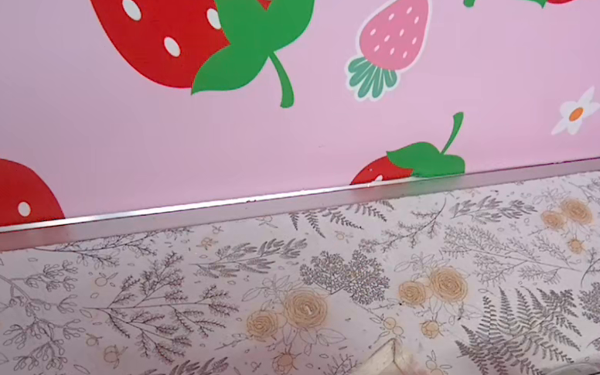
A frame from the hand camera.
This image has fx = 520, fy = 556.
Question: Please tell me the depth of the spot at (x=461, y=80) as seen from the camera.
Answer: approx. 20 inches

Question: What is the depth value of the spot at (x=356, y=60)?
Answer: approx. 18 inches

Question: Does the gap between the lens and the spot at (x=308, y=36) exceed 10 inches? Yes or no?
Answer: yes

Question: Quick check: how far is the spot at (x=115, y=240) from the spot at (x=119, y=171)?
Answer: approx. 2 inches

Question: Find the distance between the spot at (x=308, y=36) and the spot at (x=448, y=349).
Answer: approx. 11 inches

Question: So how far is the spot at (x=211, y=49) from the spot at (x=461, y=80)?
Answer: approx. 9 inches

